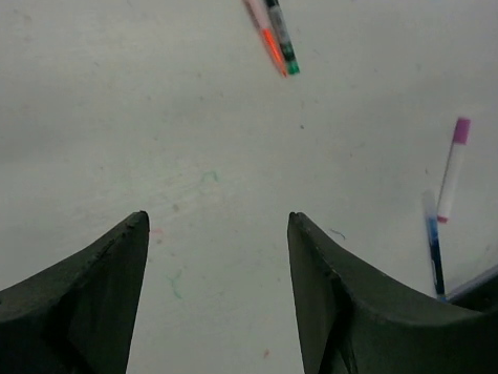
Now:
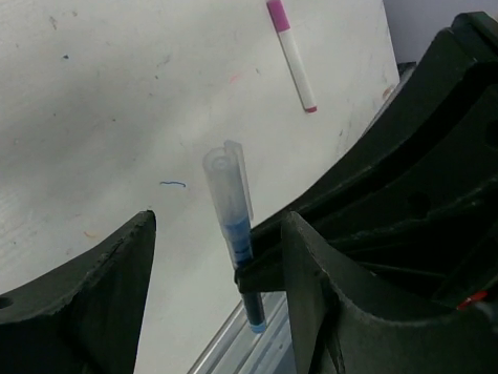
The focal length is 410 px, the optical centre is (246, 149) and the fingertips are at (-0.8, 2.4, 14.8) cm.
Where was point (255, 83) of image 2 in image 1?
[420, 180]
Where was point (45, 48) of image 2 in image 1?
[292, 119]
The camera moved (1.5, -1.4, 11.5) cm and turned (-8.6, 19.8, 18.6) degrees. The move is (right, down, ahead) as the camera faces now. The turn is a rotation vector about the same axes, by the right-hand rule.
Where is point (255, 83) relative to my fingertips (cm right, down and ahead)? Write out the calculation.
Same point in image 1: (420, 180)
Lens distortion: small
Corrected for the turn = (420, 180) rotated by (8.6, -19.8, -18.6) degrees = (263, 88)
Disparity in x = 263 − 255 = 8 px, too small to triangulate
Depth by eye ≈ 37.3 cm
Right of the camera = (x − centre x) × depth ÷ focal length = (255 − 246) × 37.3 ÷ 410 = 0.8 cm
Down from the camera = (y − centre y) × depth ÷ focal length = (83 − 149) × 37.3 ÷ 410 = -6.0 cm
From the fingertips = (right, down, depth) − fingertips = (0.8, -6.0, 37.3) − (-0.8, 2.4, 14.8) = (1.6, -8.4, 22.5) cm
If I closed now, would that point be between the fingertips? no
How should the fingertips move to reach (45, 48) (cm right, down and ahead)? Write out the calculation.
Same point in image 1: (292, 119)
Lens distortion: small
Corrected for the turn = (292, 119) rotated by (8.6, -19.8, -18.6) degrees = (127, 65)
Disparity in x = 127 − 45 = 82 px
Pixels from centre = 127 − 246 = -119 px
Depth = (focal length × move right − pixels from centre × move ahead) ÷ disparity = (410 × 1.5 − (-119) × 11.5) ÷ 82 = (615 − (-1368.5)) ÷ 82 = 1983.5 ÷ 82 = 24.2 cm
Right of the camera = (x − centre x) × depth ÷ focal length = (45 − 246) × 24.2 ÷ 410 = -11.9 cm
Down from the camera = (y − centre y) × depth ÷ focal length = (48 − 149) × 24.2 ÷ 410 = -6.0 cm
From the fingertips = (right, down, depth) − fingertips = (-11.9, -6.0, 24.2) − (-0.8, 2.4, 14.8) = (-11.1, -8.4, 9.4) cm
If I closed now, would that point be between the fingertips? no
